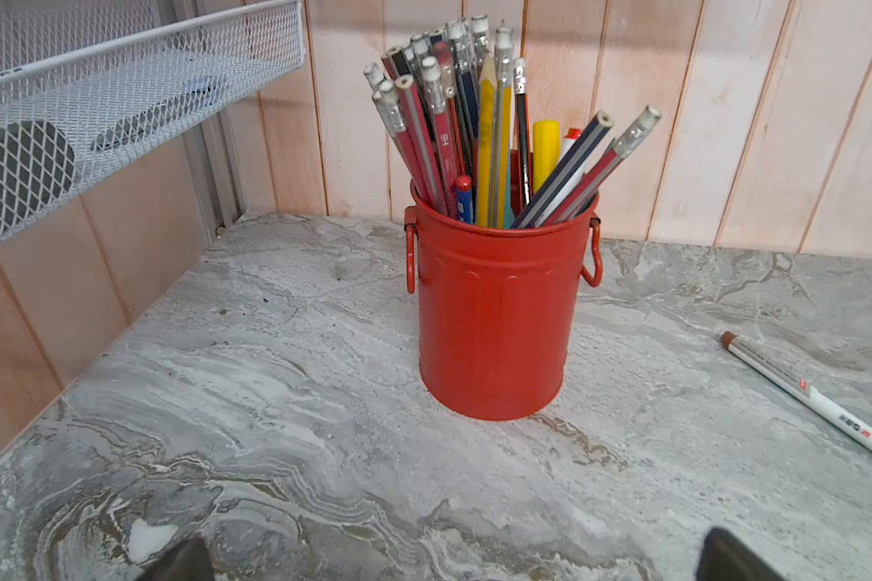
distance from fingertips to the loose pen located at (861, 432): 11.0 inches
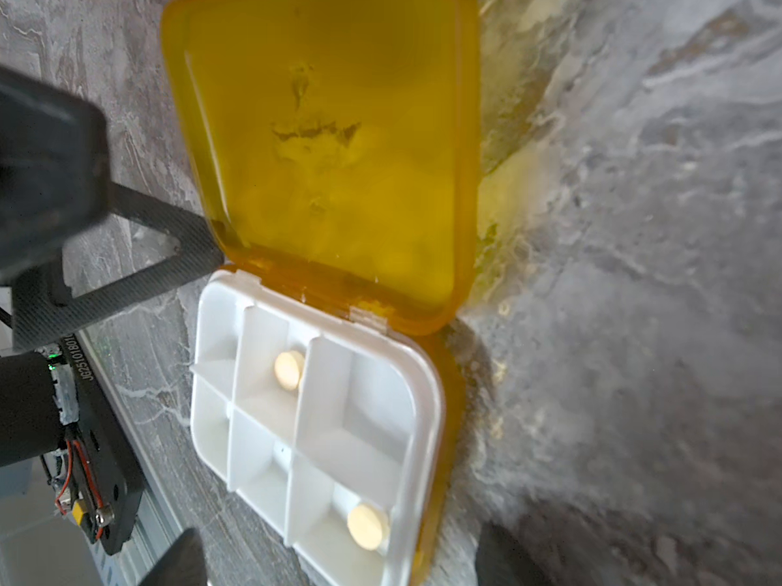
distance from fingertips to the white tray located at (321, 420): 1.3 inches
